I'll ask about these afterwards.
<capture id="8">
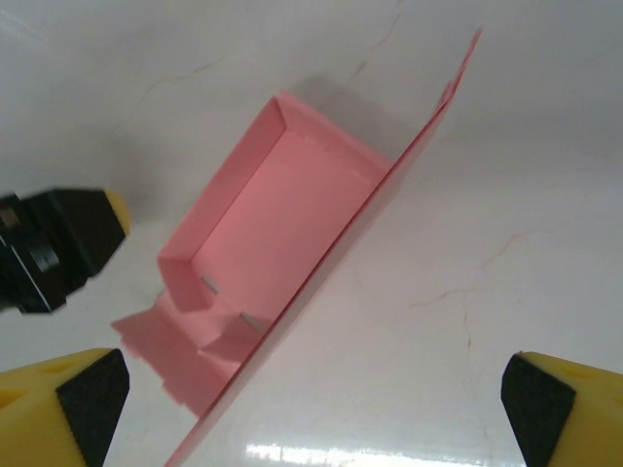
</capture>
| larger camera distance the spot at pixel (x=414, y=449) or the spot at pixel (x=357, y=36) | spot at pixel (x=357, y=36) |
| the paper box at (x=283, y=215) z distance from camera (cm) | 29.5 |
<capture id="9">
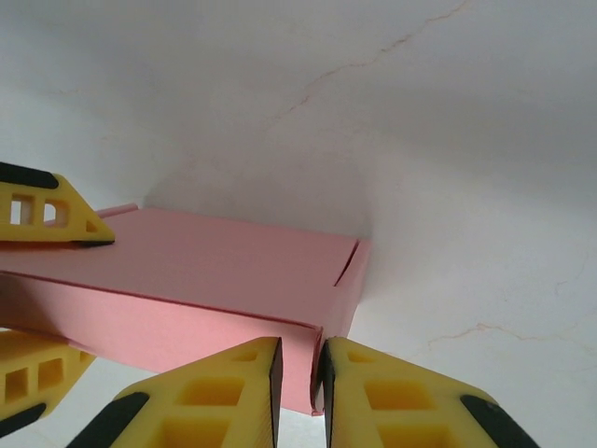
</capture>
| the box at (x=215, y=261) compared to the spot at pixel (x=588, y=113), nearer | box at (x=215, y=261) |
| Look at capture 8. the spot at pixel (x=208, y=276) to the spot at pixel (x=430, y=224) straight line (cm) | 17.5 |
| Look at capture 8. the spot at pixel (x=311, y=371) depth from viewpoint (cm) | 27.8 |
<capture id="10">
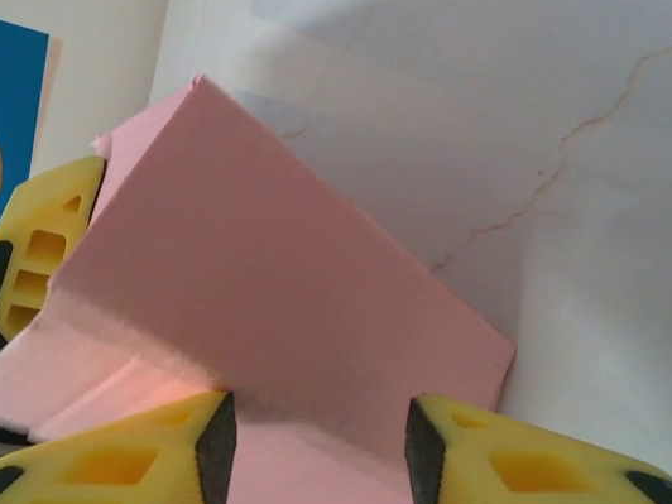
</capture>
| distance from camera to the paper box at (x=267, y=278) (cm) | 9.1 |
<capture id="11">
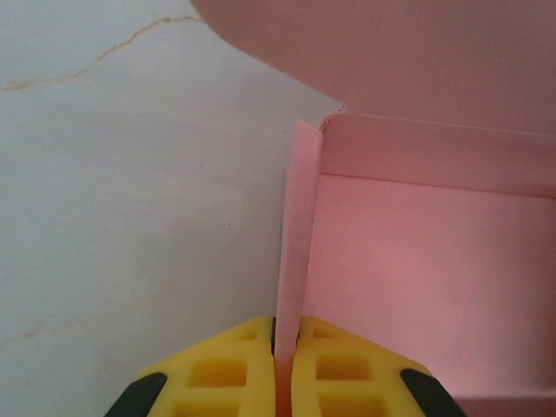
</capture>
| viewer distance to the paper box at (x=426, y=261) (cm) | 11.6 |
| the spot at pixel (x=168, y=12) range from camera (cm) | 11.5 |
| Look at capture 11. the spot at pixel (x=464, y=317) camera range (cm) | 11.5 |
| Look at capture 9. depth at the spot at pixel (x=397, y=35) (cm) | 20.7 |
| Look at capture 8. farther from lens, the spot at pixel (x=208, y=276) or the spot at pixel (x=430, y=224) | spot at pixel (x=208, y=276) |
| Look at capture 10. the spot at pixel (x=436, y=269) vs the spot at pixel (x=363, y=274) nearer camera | spot at pixel (x=363, y=274) |
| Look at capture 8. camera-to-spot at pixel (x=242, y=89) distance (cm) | 31.7 |
